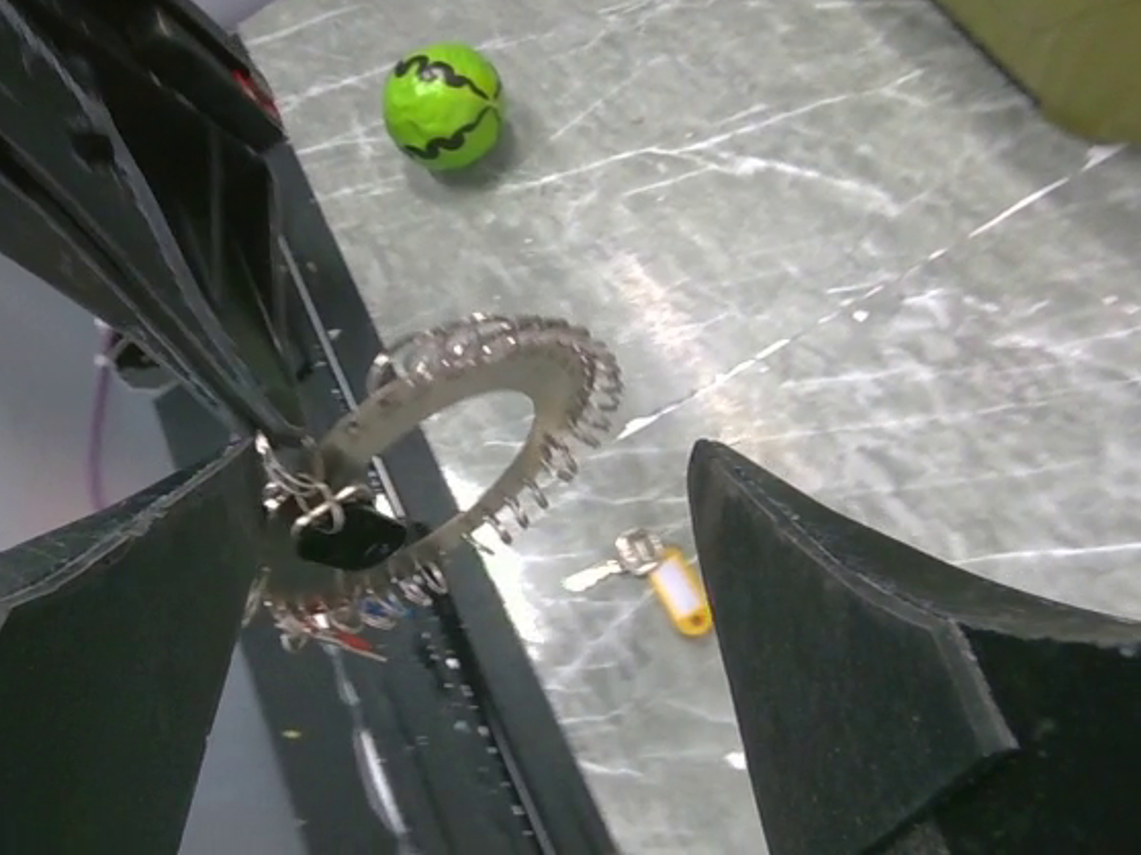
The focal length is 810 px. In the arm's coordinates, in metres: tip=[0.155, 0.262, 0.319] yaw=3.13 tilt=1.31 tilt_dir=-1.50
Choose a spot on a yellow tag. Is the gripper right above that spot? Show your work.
Yellow tag: at (679, 588)
Spot straight below the gripper: (674, 626)
Gap right in the image ≈ 0.004 m
Gap up in the image ≈ 0.019 m
Image right, in the arm's axes = (cos(yaw), sin(yaw)) = (cos(3.13), sin(3.13)) = (-1.000, 0.012)
Image up, in the arm's axes = (-sin(yaw), cos(yaw)) = (-0.012, -1.000)
Move = gap right * image right + gap up * image up = 0.004 * (-1.000, 0.012) + 0.019 * (-0.012, -1.000) = (-0.004, -0.019) m
Target = tip + move = (0.155, 0.262) + (-0.004, -0.019) = (0.151, 0.243) m
Length of the move = sqrt((-0.004)^2 + (-0.019)^2) = 0.019 m
Lined up (within 0.02 m)? 0.019 < 0.02, so yes
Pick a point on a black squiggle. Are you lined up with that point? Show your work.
Black squiggle: at (430, 68)
Spot straight below the gripper: (674, 626)
Gap right in the image ≈ -0.115 m
Gap up in the image ≈ 0.333 m
Image right, in the arm's axes = (cos(yaw), sin(yaw)) = (cos(3.13), sin(3.13)) = (-1.000, 0.012)
Image up, in the arm's axes = (-sin(yaw), cos(yaw)) = (-0.012, -1.000)
Move = gap right * image right + gap up * image up = -0.115 * (-1.000, 0.012) + 0.333 * (-0.012, -1.000) = (0.111, -0.334) m
Target = tip + move = (0.155, 0.262) + (0.111, -0.334) = (0.266, -0.072) m
Length of the move = sqrt(0.111^2 + (-0.334)^2) = 0.352 m
Lined up (within 0.02 m)? 0.352 >= 0.02, so no
